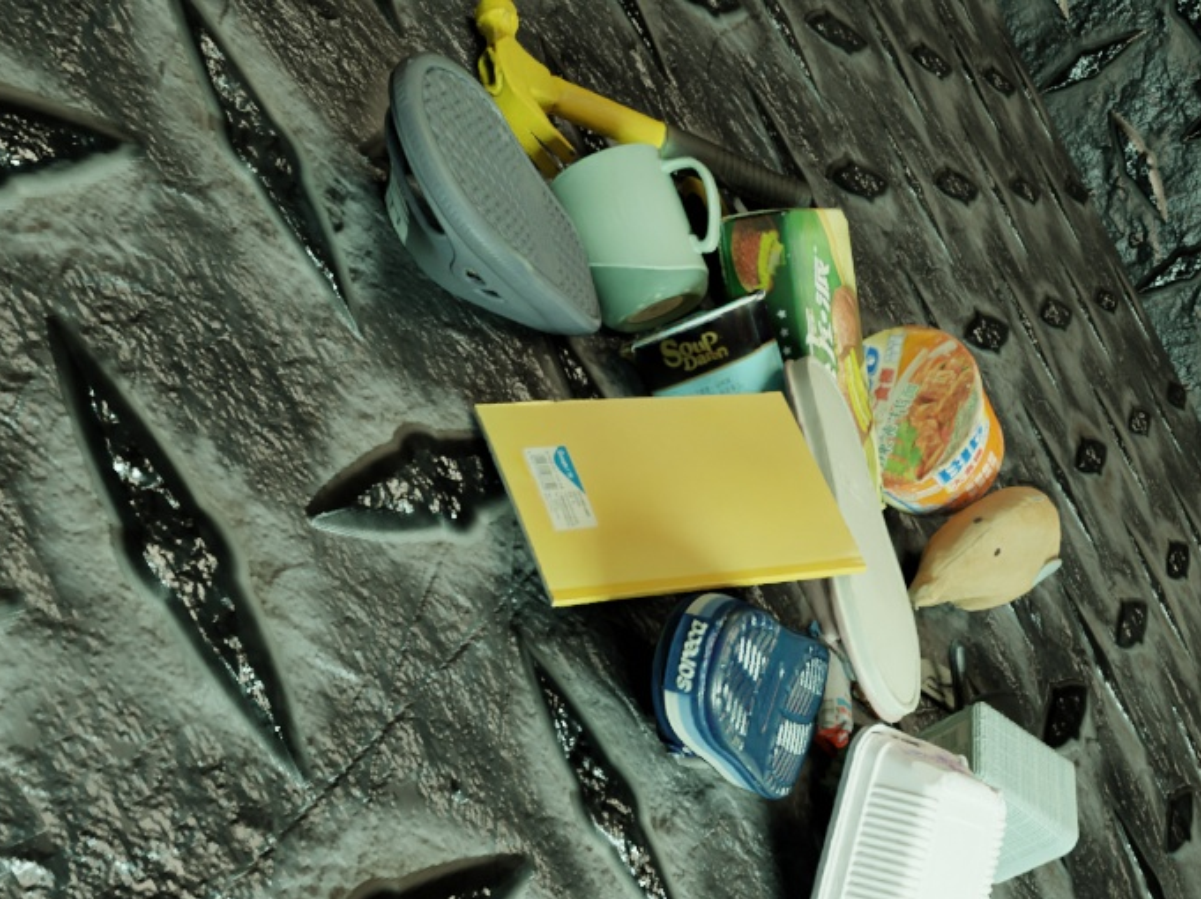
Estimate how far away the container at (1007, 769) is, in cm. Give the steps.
Opposite edges: (971, 703), (1051, 861)
Physical span parallel to the image plane ≈ 13.6 cm
Apparent span = √((1051 − 971)² + (861 − 703)²) = 177 px
Focal length ≈ 1620 px
Distance = focal length × physical span ÷ apparent span = 1620 × 13.6 ÷ 177 = 124.5 cm
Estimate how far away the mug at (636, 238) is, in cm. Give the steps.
Opposite edges: (618, 144), (682, 315)
Physical span parallel to the image plane ≈ 12.5 cm
Apparent span = √((682 − 618)² + (315 − 144)²) = 183 px
Distance = focal length × physical span ÷ apparent span = 1620 × 12.5 ÷ 183 = 110.7 cm
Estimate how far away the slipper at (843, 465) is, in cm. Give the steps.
Opposite edges: (802, 358), (901, 720)
Physical span parallel to the image plane ≈ 24.8 cm
Apparent span = √((901 − 802)² + (720 − 358)²) = 375 px
Distance = focal length × physical span ÷ apparent span = 1620 × 24.8 ÷ 375 = 107.1 cm
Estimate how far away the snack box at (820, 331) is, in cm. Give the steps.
Opposite edges: (836, 209), (874, 497)
Physical span parallel to the image plane ≈ 21.9 cm
Apparent span = √((874 − 836)² + (497 − 209)²) = 290 px
Distance = focal length × physical span ÷ apparent span = 1620 × 21.9 ÷ 290 = 122.3 cm
